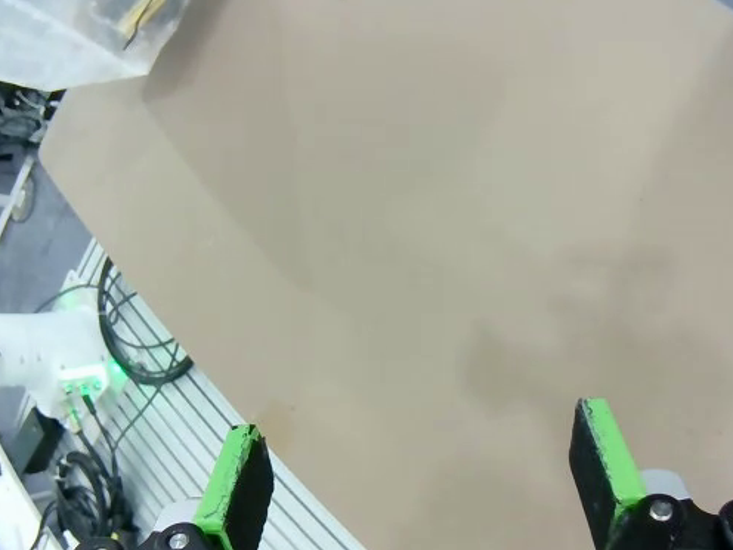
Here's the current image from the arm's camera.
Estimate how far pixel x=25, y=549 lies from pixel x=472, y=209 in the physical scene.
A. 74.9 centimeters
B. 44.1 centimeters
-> A
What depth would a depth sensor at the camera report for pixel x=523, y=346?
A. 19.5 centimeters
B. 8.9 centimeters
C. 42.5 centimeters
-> C
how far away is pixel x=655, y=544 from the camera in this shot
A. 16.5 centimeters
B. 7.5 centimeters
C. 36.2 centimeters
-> B
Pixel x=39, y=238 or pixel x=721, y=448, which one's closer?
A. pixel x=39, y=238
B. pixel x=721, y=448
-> B
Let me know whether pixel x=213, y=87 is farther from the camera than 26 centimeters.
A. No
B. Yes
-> B
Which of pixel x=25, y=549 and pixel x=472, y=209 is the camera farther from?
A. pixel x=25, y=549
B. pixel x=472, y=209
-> A
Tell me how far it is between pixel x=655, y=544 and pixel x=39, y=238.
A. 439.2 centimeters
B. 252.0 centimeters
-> B
